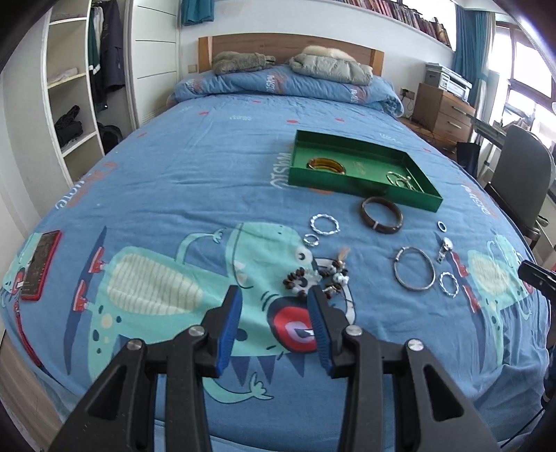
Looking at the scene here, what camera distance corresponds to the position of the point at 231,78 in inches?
41.93

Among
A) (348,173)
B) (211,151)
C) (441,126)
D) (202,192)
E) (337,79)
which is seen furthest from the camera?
(441,126)

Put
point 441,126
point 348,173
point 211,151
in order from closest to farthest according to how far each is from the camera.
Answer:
1. point 348,173
2. point 211,151
3. point 441,126

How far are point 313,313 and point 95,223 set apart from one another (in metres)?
0.396

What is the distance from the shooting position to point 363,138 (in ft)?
1.998

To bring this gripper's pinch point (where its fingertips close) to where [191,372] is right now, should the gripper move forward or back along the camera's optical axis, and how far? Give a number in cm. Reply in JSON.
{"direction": "back", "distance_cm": 7.7}

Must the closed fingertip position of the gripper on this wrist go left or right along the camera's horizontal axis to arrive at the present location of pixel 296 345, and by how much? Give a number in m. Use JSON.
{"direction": "right", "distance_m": 0.021}

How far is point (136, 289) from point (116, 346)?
0.077 m

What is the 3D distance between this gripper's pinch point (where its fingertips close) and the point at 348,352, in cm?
6.9

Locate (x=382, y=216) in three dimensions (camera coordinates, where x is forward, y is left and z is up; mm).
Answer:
(308, -170, 29)

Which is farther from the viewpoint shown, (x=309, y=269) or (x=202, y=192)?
(x=202, y=192)

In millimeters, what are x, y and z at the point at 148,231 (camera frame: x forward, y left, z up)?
(273, 185, 5)

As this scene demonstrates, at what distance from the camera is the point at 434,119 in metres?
1.262

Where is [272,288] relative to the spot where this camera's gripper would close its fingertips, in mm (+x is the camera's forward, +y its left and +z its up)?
(95, 3, -24)

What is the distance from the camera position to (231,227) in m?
0.282

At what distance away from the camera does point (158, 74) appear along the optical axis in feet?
3.637

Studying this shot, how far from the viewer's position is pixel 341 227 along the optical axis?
29.0 cm

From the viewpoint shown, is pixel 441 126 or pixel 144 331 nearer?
pixel 144 331

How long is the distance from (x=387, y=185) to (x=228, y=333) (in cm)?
33.6

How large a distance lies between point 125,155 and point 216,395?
0.639 metres

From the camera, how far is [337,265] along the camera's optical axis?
0.790ft

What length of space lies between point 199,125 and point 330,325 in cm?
72.4

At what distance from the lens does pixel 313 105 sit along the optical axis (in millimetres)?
944

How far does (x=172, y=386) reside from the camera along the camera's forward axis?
47 millimetres

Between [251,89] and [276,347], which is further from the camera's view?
[251,89]

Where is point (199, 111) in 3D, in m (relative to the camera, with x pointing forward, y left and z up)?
(0.785, 0.331, 0.541)

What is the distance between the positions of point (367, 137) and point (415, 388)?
73.6cm
